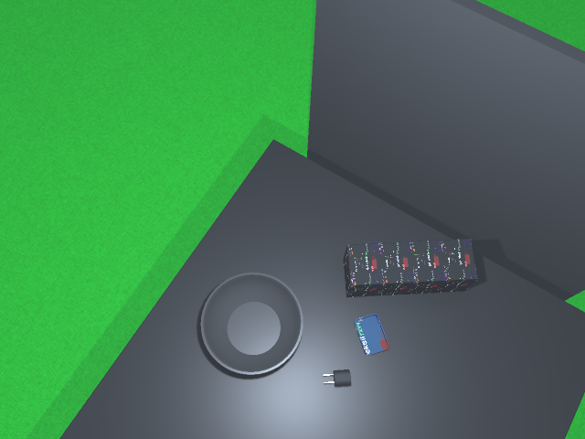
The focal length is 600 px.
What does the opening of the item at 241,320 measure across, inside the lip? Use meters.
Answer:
Approx. 0.167 metres.
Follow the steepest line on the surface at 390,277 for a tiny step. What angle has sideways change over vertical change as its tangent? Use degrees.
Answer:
Approx. 90°.
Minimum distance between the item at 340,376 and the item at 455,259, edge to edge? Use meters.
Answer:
Approx. 0.130 metres.
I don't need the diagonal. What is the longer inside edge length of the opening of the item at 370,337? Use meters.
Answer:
Approx. 0.063 metres.
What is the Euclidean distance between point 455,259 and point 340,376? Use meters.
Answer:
Approx. 0.282 metres.
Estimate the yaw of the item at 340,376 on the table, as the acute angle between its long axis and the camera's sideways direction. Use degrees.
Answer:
Approx. 4°.
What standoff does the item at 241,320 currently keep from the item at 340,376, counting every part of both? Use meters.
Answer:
Approx. 0.067 metres.
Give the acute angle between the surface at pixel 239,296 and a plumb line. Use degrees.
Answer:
Approx. 52°.
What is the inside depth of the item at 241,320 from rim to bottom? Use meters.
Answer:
Approx. 0.055 metres.
